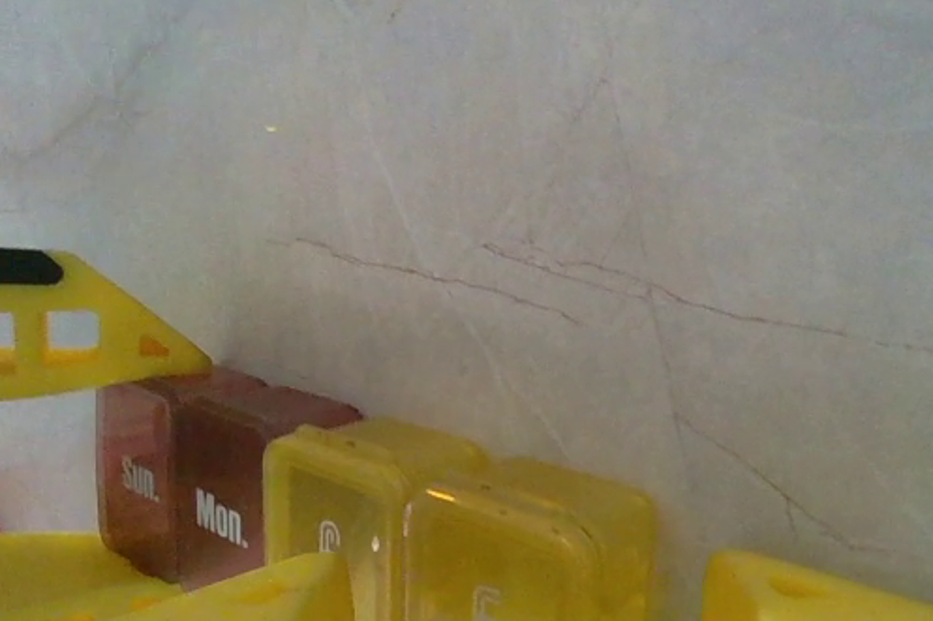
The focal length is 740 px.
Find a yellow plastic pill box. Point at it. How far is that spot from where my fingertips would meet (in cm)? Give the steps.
Where the fingertips would meet: pixel (524, 592), depth: about 9.3 cm
Yellow plastic pill box: pixel (528, 556), depth: about 8.8 cm
Forward = object depth - fingertip depth = 8.8 - 9.3 = -0.5 cm
Right of the fingertips: about 0.0 cm
Down from the fingertips: about -0.6 cm
Distance = sqrt(forward^2 + right^2 + down^2) = sqrt((-0.5)^2 + 0.0^2 + (-0.6)^2) = 0.8 cm
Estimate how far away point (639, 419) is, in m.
0.103
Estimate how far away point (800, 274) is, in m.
0.088
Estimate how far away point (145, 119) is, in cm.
17.2
